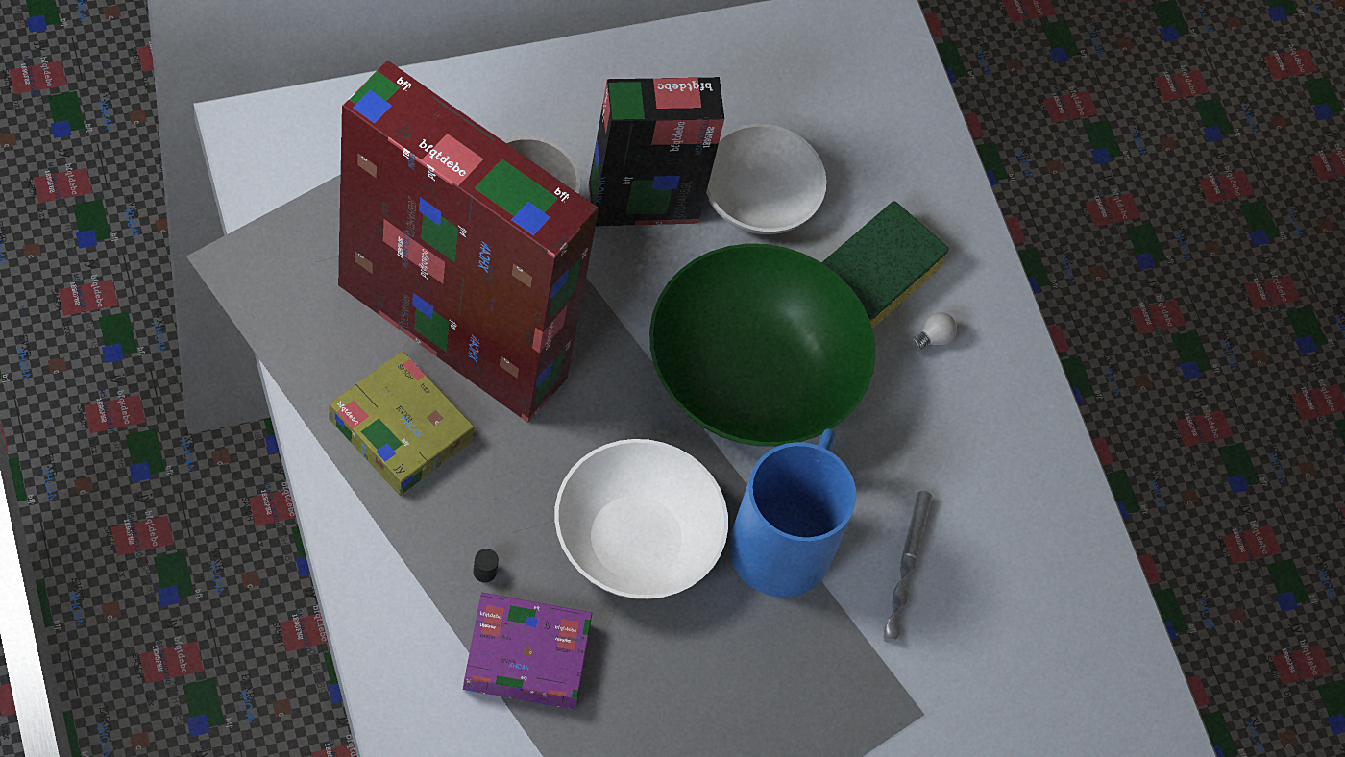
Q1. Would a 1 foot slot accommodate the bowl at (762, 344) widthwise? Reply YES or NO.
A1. YES.

